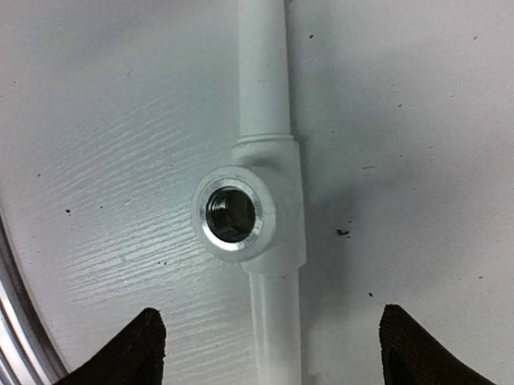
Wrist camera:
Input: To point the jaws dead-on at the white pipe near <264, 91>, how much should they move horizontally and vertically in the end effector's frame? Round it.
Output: Shift 1 centimetre left and 5 centimetres up.
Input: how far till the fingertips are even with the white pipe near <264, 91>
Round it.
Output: 10 centimetres more.
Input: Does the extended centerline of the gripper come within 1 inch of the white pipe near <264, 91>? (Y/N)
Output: N.
